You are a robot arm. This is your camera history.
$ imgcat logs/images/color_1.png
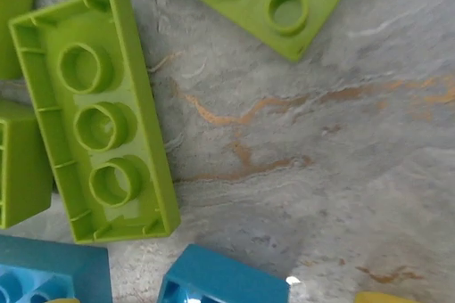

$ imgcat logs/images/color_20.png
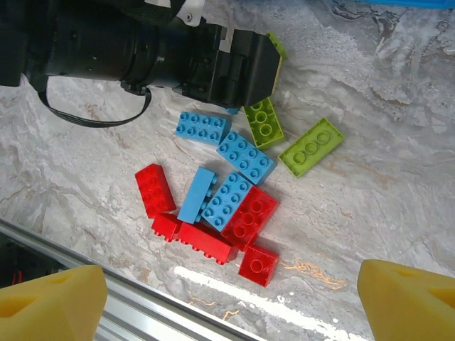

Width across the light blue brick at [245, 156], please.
1.2 inches.

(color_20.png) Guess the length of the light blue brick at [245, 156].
2.6 inches.

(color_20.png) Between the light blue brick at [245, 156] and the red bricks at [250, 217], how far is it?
2.6 inches.

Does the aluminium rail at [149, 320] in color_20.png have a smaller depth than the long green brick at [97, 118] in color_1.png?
No.

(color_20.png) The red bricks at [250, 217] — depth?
11.6 inches.

